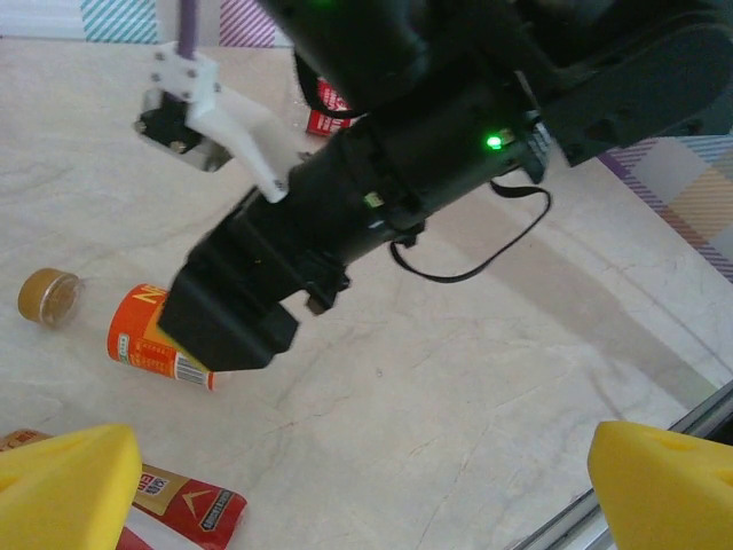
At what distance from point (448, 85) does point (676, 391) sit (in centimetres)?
47.9

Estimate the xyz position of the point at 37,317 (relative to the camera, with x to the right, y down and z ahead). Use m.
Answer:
(-0.226, 0.029, 0.312)

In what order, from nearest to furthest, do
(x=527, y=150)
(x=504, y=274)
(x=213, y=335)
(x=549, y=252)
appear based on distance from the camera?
(x=527, y=150) < (x=213, y=335) < (x=504, y=274) < (x=549, y=252)

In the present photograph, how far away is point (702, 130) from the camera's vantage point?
0.520 ft

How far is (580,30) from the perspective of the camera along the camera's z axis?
0.142 m

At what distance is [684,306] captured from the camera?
1.907 ft

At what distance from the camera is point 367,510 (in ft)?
1.047

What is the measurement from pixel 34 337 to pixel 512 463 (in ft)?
1.267

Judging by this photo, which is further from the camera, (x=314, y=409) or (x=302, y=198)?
(x=314, y=409)

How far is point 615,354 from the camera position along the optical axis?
0.489 metres

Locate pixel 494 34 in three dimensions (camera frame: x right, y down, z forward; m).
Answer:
(0.045, -0.080, 0.148)

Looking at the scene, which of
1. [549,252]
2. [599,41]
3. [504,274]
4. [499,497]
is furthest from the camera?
[549,252]

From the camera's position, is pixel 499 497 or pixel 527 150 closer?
pixel 527 150

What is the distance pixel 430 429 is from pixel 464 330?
11.5cm

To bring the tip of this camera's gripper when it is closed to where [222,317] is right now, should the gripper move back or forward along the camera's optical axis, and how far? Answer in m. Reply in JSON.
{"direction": "forward", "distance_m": 0.108}

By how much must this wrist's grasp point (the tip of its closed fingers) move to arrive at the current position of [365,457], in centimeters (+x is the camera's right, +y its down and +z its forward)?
(0.4, 10.3, 25.0)

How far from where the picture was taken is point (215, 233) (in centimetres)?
19.3

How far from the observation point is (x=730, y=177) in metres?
0.692

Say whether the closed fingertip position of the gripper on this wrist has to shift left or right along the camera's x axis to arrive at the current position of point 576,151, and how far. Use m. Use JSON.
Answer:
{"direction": "right", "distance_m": 0.076}

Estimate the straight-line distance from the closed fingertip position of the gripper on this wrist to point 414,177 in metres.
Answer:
0.123

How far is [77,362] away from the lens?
1.066 feet

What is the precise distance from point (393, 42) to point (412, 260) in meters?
0.348

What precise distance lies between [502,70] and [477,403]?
30.8 centimetres

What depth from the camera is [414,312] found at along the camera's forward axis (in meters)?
0.444

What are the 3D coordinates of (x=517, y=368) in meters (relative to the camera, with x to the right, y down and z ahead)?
(0.153, 0.090, 0.438)

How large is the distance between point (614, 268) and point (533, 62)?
52.3 cm
